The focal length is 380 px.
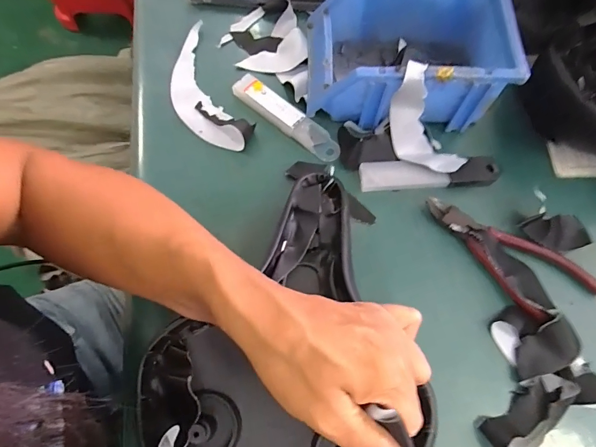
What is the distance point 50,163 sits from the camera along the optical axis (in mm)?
249

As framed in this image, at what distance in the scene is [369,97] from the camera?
13.16 inches

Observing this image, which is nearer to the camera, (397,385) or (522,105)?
(397,385)

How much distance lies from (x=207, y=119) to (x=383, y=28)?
20.4 cm

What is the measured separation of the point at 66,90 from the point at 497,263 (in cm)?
92.8

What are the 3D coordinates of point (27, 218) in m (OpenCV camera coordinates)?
(-0.176, -0.003, 0.247)

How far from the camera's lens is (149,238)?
222 millimetres

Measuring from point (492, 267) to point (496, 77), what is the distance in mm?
156

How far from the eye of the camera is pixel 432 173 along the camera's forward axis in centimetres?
35.0

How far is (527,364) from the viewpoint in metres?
0.29

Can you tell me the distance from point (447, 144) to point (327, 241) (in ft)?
0.60

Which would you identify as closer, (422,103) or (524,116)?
(422,103)

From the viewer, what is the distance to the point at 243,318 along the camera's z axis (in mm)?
193

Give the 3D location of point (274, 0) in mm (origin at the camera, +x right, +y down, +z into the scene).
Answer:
(-27, -251, 429)

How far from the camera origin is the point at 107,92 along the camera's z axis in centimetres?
86.9

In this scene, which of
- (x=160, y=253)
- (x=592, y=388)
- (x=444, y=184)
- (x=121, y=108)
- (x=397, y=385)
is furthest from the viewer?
(x=121, y=108)

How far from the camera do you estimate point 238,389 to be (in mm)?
257

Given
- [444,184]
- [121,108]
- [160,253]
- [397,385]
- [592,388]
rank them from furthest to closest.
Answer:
[121,108]
[444,184]
[592,388]
[160,253]
[397,385]

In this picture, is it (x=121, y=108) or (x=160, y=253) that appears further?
(x=121, y=108)

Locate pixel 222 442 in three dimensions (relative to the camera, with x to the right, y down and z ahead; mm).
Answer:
(-47, 137, 237)

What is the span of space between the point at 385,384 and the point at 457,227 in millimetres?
187

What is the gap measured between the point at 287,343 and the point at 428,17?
0.36m

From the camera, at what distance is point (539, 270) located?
0.32 m
